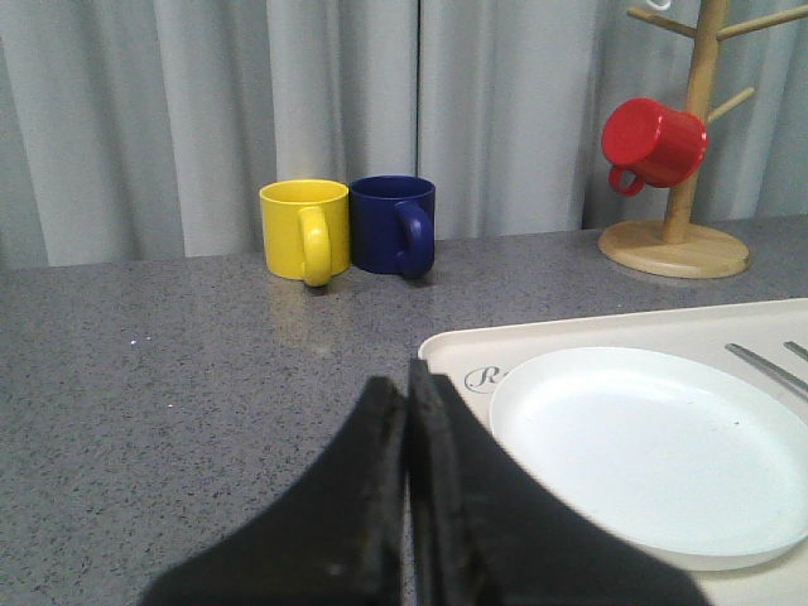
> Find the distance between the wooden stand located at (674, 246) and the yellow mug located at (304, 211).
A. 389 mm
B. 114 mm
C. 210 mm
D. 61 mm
A
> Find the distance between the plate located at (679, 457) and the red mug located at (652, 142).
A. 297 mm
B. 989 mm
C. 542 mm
A
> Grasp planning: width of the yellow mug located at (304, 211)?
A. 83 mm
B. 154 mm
A
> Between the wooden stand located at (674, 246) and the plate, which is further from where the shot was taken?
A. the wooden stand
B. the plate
A
